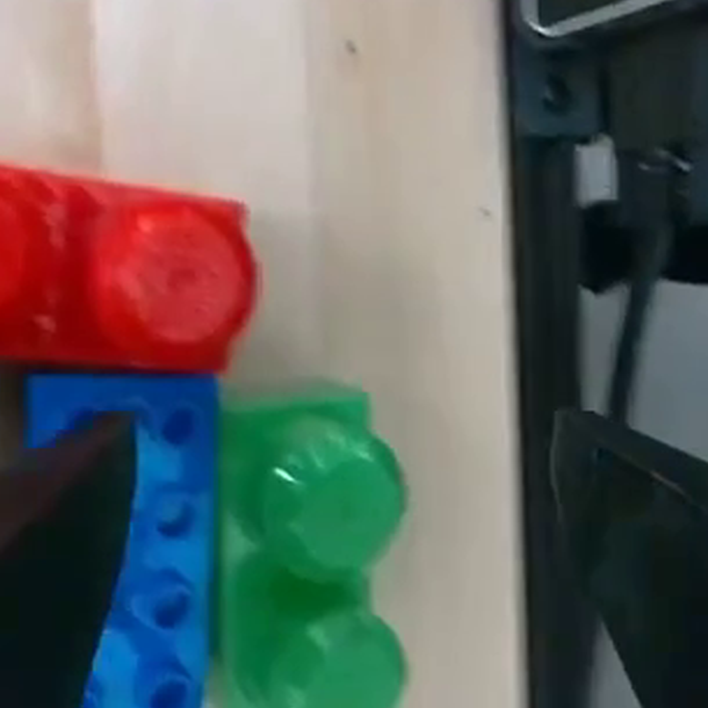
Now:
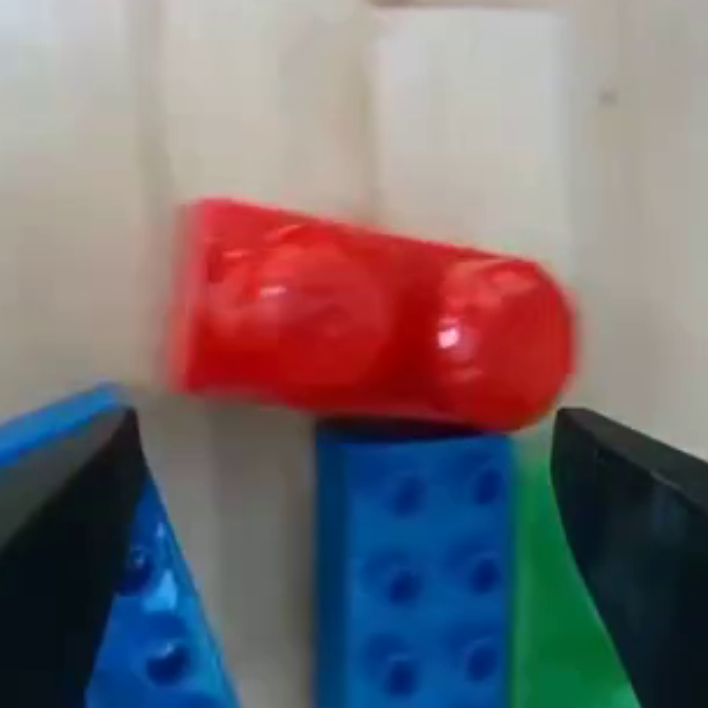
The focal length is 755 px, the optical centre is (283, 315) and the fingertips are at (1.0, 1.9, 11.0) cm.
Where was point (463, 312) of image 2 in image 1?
[127, 251]
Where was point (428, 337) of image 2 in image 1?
[89, 277]
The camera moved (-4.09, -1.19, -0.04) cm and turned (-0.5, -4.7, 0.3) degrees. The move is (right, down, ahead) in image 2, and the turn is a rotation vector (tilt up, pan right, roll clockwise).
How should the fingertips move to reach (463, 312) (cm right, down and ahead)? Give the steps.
Match in image 1: (127, 251)
Lens distortion: small
Without the rotation = (127, 251) rotated by (0.5, 4.7, -0.3) degrees = (190, 246)
Parallax in x = 190 - 463 = -273 px
Pixels from centre = 190 - 283 = -93 px
Depth = (focal length * move right - pixels from centre * move ahead) / parallax = (755 * (-4.09) - (-93) * (-0.04)) / (-273) = (-3087.95 - 3.72) / (-273) = -3091.67 / (-273) = 11.3 cm
Right of the camera = (x - centre x) * depth / focal length = (463 - 283) * 11.3 / 755 = 2.7 cm
Down from the camera = (y - centre y) * depth / focal length = (312 - 315) * 11.3 / 755 = 0.0 cm
From the fingertips = (right, down, depth) - fingertips = (2.7, 0.0, 11.3) - (1.0, 1.9, 11.0) = (1.7, -1.9, 0.3) cm
Between the fingers? maybe
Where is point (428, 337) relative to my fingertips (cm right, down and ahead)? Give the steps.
Match in image 1: (89, 277)
Lens distortion: small
Without the rotation = (89, 277) rotated by (0.5, 4.7, -0.3) degrees = (154, 272)
Parallax in x = 154 - 428 = -274 px
Pixels from centre = 154 - 283 = -129 px
Depth = (focal length * move right - pixels from centre * move ahead) / parallax = (755 * (-4.09) - (-129) * (-0.04)) / (-274) = (-3087.95 - 5.16) / (-274) = -3093.11 / (-274) = 11.3 cm
Right of the camera = (x - centre x) * depth / focal length = (428 - 283) * 11.3 / 755 = 2.2 cm
Down from the camera = (y - centre y) * depth / focal length = (337 - 315) * 11.3 / 755 = 0.3 cm
From the fingertips = (right, down, depth) - fingertips = (2.2, 0.3, 11.3) - (1.0, 1.9, 11.0) = (1.2, -1.6, 0.3) cm
Between the fingers? maybe
